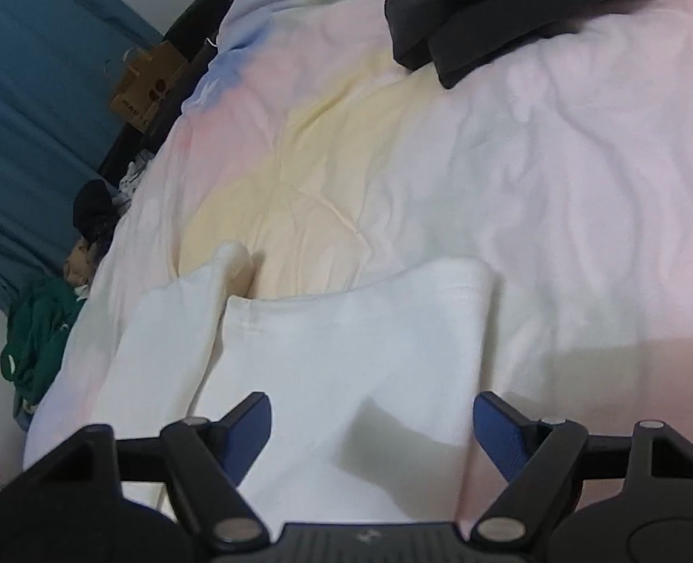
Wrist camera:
Is point 26,428 farther from the camera than point 601,406?
Yep.

How far back from the lens is point 209,134? Measure in metres. Leave out the unit.
0.614

Tell me the distance between the camera and point 313,104. Measure in metres. Leave out the unit.
0.438

At what distance from the camera does point 418,347 appear? Measure in metres. Leave out the unit.
0.230

